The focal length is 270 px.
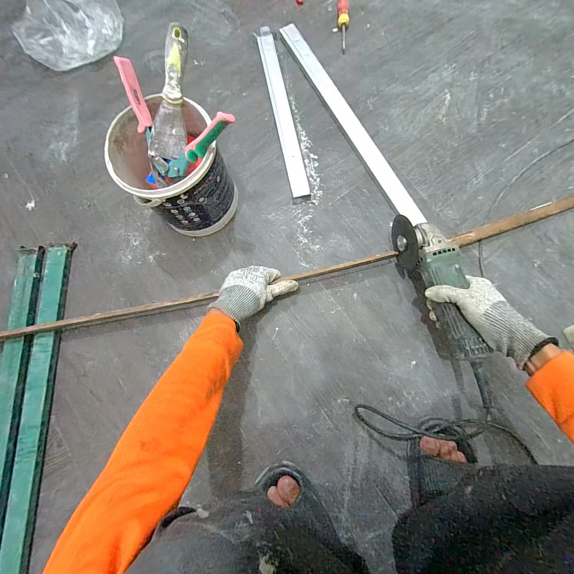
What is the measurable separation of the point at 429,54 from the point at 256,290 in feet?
2.412

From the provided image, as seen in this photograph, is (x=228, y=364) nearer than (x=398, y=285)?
Yes

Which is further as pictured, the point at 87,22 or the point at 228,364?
the point at 87,22

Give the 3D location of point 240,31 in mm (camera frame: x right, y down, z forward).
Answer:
(-121, -660, 703)

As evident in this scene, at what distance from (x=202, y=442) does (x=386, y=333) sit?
1.318 feet

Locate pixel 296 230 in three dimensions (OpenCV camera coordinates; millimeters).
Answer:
(22, -125, 601)

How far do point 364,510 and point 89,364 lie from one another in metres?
0.608

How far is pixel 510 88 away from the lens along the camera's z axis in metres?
0.649

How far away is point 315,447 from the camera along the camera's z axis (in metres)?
0.527

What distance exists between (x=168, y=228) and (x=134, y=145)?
16.7 cm

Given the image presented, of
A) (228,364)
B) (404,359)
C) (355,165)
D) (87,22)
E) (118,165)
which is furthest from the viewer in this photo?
(87,22)

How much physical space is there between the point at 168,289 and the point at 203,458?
34.7cm

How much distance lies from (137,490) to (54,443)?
49.3cm

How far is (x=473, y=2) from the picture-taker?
69.2cm

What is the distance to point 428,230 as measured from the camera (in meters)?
0.481

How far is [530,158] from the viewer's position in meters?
0.610

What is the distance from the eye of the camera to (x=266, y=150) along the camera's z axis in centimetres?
63.0

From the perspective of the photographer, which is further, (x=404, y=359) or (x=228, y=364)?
(x=404, y=359)

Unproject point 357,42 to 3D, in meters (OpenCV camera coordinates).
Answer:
(0.176, -0.612, 0.682)

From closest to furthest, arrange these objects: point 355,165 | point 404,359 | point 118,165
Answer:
point 118,165, point 404,359, point 355,165

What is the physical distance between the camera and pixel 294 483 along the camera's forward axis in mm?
494

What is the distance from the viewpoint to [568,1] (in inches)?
26.71

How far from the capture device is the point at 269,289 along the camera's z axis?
506 mm
